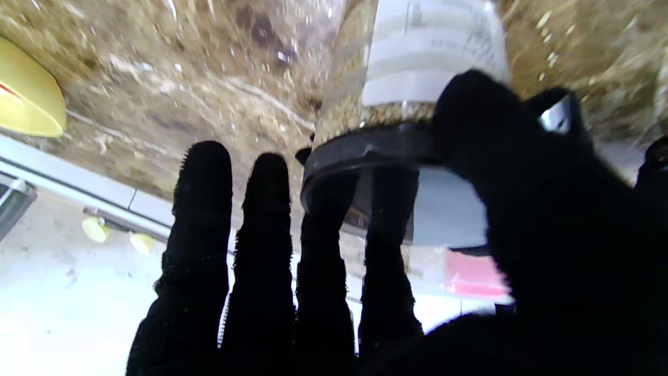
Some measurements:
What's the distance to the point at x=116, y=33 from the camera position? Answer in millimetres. 177 millimetres
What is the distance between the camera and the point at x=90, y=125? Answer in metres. 0.296 metres
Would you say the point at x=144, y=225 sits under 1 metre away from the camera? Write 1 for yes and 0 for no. 1
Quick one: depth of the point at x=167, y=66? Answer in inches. 7.7 inches
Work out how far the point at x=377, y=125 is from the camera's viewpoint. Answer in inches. 3.5 inches
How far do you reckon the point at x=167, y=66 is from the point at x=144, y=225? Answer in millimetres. 489 millimetres
